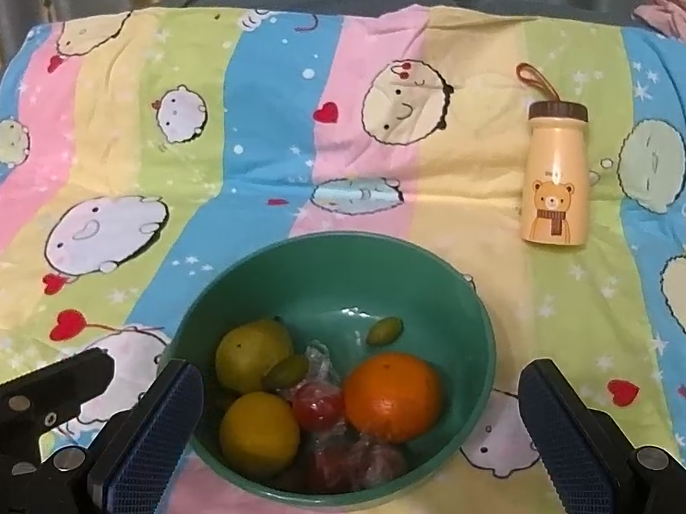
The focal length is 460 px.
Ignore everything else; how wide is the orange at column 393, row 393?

0.063 m

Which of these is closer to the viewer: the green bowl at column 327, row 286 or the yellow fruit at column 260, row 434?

The yellow fruit

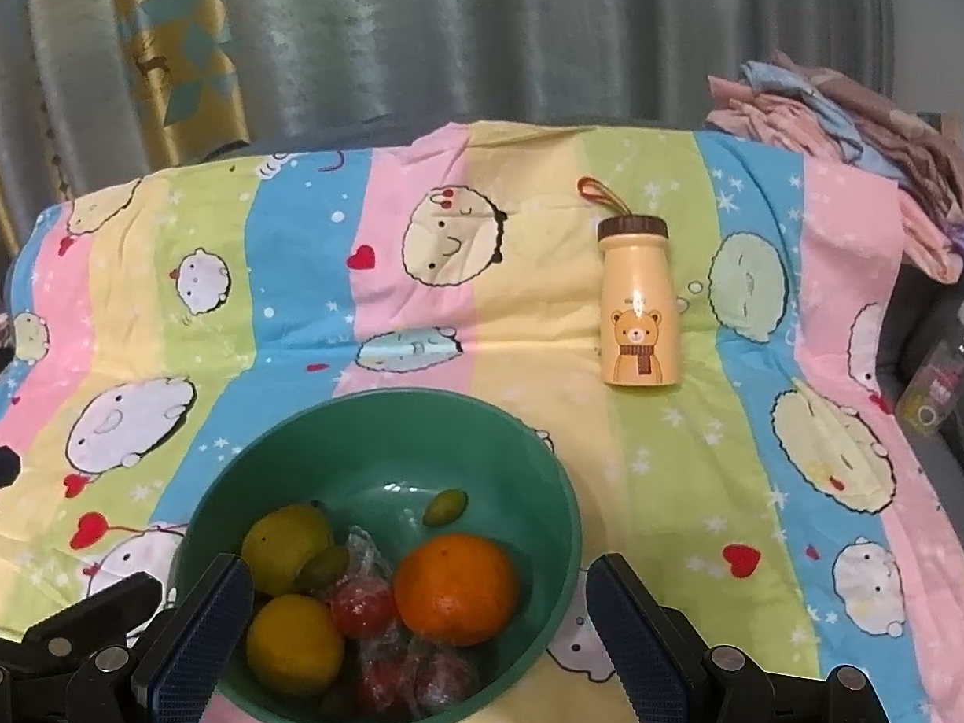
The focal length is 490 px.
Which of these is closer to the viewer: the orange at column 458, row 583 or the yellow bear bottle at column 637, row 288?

The orange

